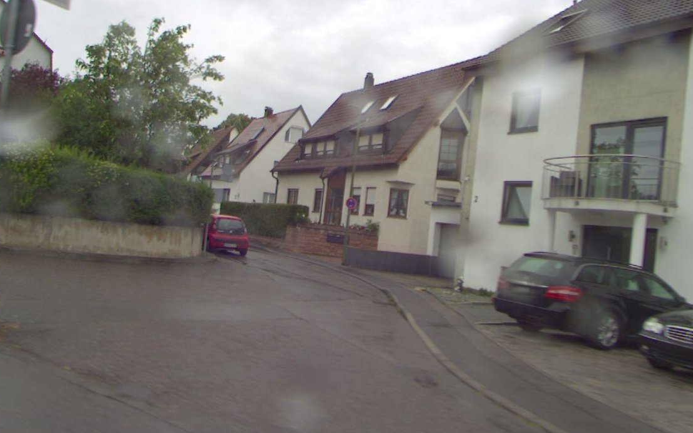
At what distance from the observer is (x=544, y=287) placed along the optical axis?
35.2ft

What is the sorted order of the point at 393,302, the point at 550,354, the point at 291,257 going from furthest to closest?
the point at 291,257 → the point at 393,302 → the point at 550,354

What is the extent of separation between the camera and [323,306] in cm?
1314

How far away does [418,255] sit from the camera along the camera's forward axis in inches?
1173

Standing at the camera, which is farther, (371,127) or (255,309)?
(371,127)

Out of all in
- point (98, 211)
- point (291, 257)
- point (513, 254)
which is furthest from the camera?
point (291, 257)

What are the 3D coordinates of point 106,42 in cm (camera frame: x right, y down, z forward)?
(-734, -514, 1825)

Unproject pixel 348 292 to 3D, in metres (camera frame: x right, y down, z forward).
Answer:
(0.04, 2.04, 17.37)

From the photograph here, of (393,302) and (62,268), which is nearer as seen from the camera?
(62,268)

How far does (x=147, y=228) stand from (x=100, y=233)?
155 centimetres

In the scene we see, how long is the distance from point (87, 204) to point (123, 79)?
6264 millimetres

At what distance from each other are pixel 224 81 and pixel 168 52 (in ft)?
6.18

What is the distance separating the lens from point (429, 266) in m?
26.5

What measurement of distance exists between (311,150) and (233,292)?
83.5 feet

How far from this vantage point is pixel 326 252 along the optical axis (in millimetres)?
29525

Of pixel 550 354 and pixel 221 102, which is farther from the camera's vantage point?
pixel 221 102

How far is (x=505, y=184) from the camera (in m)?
19.6

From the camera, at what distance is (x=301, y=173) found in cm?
3801

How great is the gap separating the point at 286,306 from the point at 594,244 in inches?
363

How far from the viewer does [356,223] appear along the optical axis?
31872 millimetres

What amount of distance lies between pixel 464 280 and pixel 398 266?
680 centimetres

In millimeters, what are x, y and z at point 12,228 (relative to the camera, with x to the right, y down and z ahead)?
(-7254, 258, 12908)

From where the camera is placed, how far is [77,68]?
707 inches
